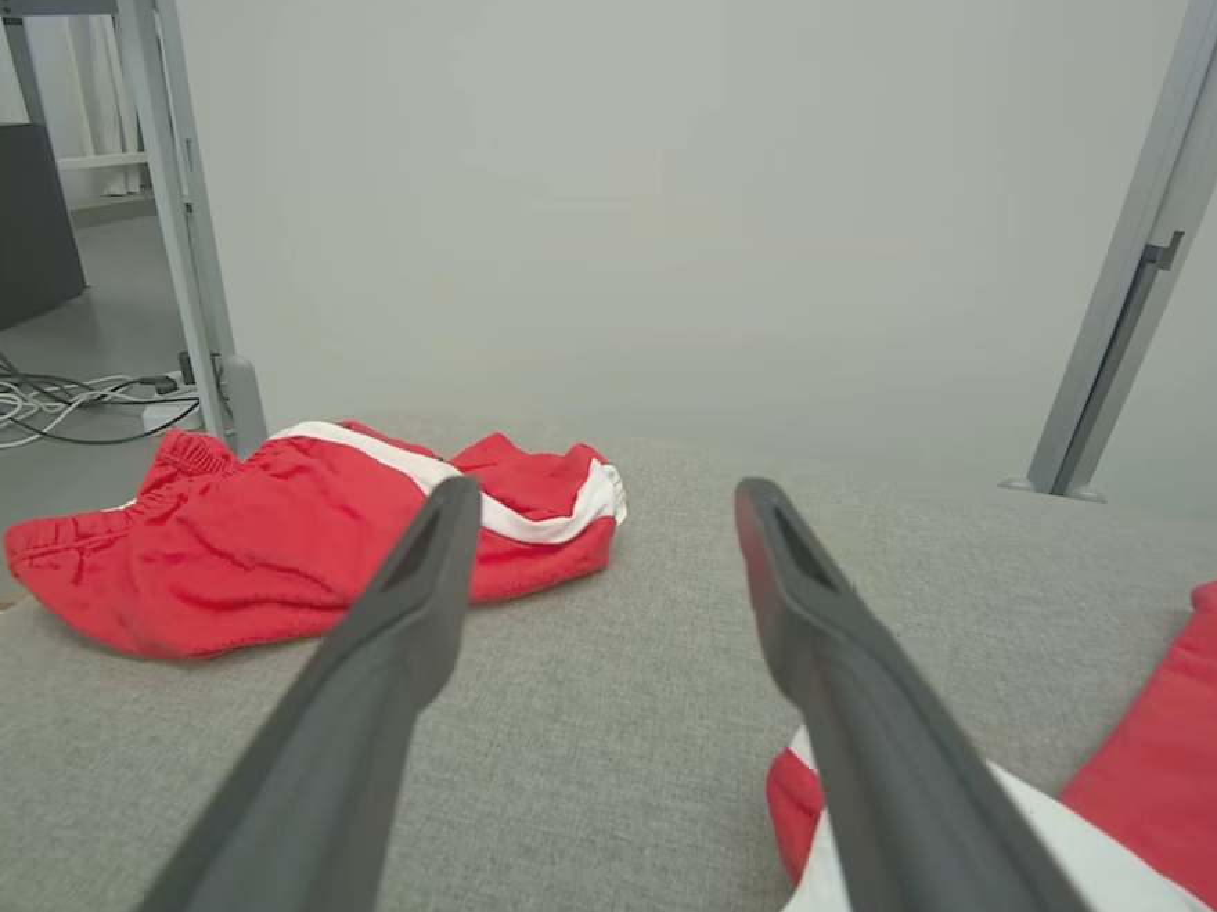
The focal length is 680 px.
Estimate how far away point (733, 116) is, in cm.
63.8
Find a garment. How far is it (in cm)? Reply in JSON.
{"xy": [197, 572], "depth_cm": 28.1}
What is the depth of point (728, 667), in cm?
26.9
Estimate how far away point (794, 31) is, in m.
0.599
